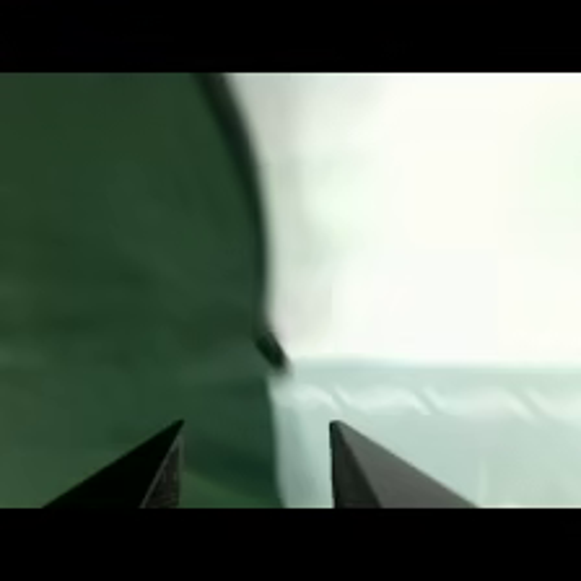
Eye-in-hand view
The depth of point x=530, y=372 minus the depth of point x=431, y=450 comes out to -35 millimetres.
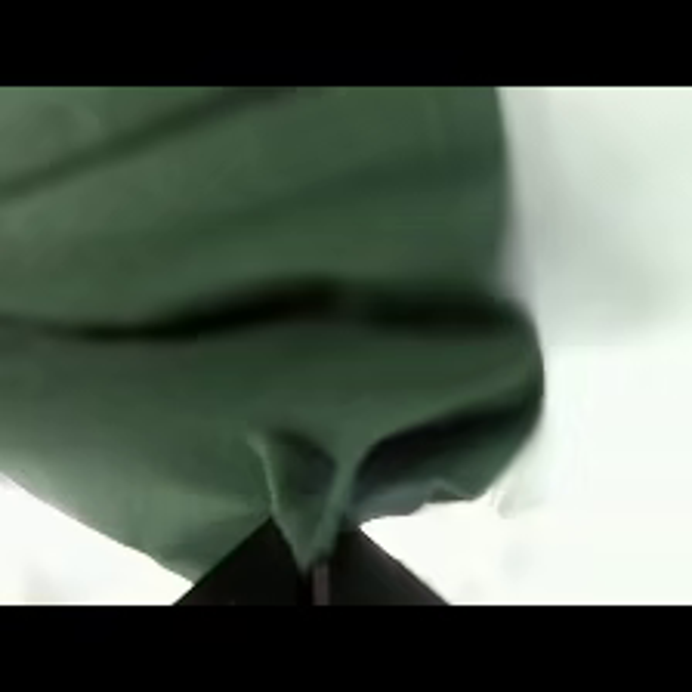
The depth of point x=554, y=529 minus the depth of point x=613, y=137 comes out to 64 millimetres.
